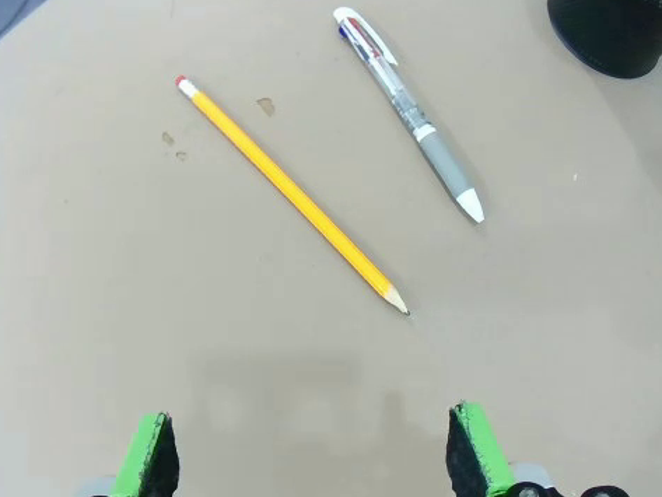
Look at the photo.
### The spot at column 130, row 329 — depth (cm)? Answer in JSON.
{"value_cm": 25.3}

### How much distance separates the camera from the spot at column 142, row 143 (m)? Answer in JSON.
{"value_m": 0.273}

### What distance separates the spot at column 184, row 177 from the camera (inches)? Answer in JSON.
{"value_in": 10.5}

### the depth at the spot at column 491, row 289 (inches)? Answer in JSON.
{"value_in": 9.6}

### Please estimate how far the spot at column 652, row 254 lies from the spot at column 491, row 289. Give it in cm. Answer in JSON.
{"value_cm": 9.8}

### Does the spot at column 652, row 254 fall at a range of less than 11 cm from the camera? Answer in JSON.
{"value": false}

